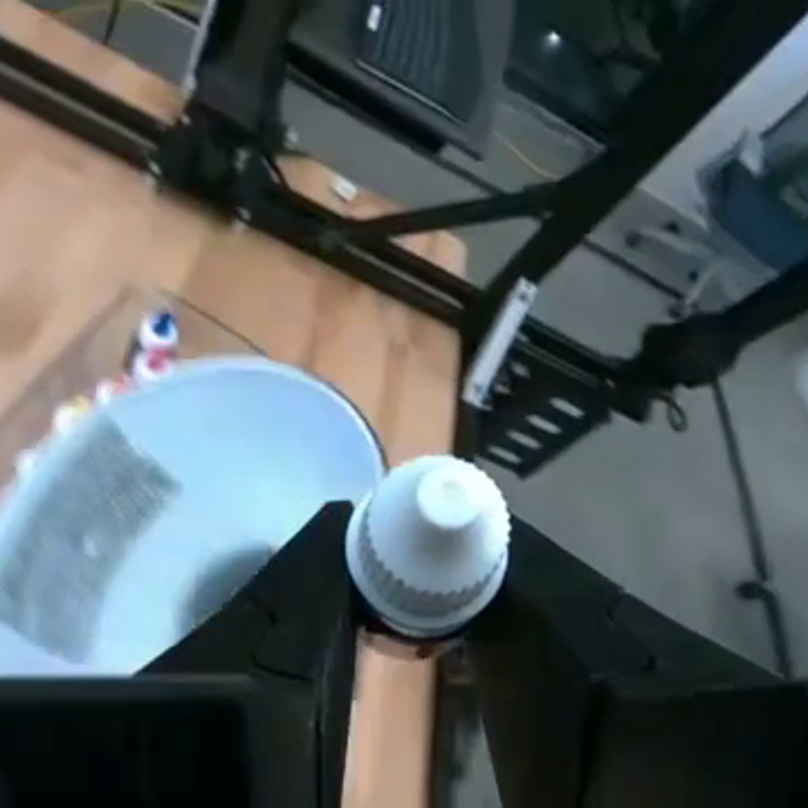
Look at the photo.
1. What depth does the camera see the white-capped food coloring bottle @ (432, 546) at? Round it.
Looks like 3 in.
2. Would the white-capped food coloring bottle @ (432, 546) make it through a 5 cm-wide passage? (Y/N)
Y
